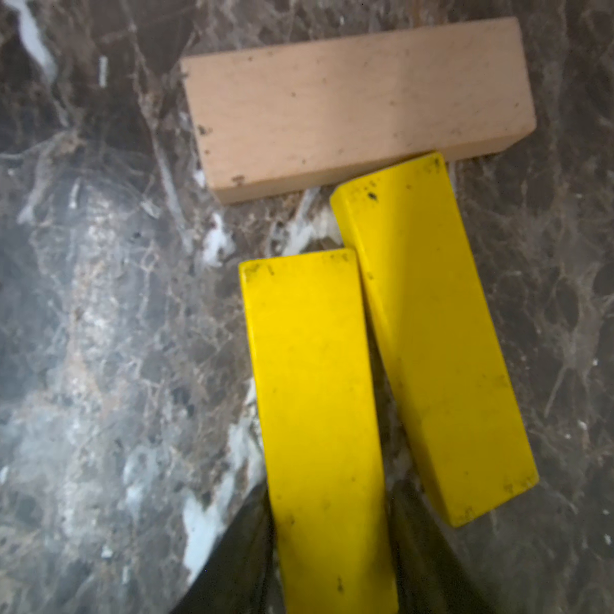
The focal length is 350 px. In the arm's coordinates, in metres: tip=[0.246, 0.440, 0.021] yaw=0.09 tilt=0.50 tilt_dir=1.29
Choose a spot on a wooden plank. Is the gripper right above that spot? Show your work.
Wooden plank: at (306, 113)
Going straight down, the gripper lands at: (331, 500)
Error right in the image ≈ -0.010 m
Error up in the image ≈ 0.093 m
Image right, in the arm's axes = (cos(yaw), sin(yaw)) = (cos(0.09), sin(0.09)) = (0.996, 0.090)
Image up, in the arm's axes = (-sin(yaw), cos(yaw)) = (-0.090, 0.996)
Move = error right × image right + error up × image up = -0.010 × (0.996, 0.090) + 0.093 × (-0.090, 0.996) = (-0.018, 0.092) m
New position = tip + move = (0.246, 0.440) + (-0.018, 0.092) = (0.228, 0.532) m
Distance to move = √((-0.018)² + 0.092²) = 0.094 m
Lined up (within 0.02 m)? 0.094 ≥ 0.02, so no
